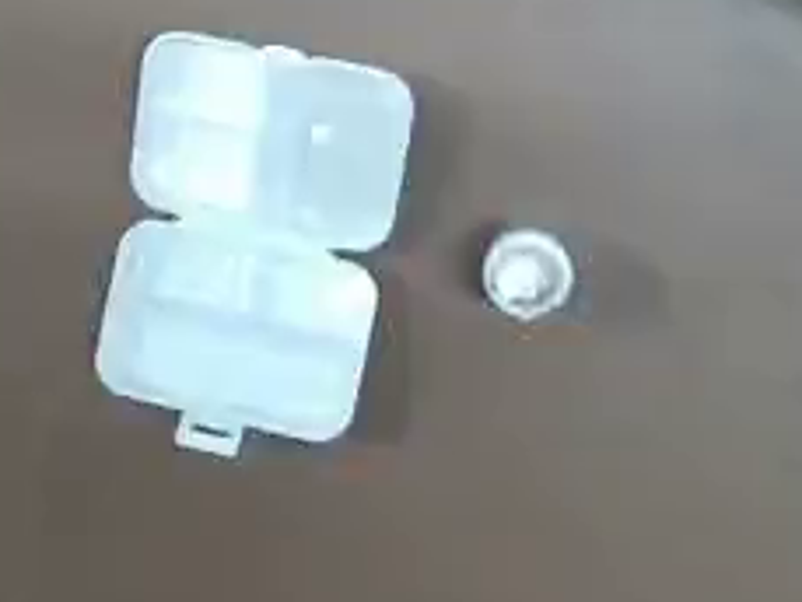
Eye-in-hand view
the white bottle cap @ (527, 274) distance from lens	516 mm
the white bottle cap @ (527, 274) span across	33 mm
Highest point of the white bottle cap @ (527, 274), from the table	42 mm
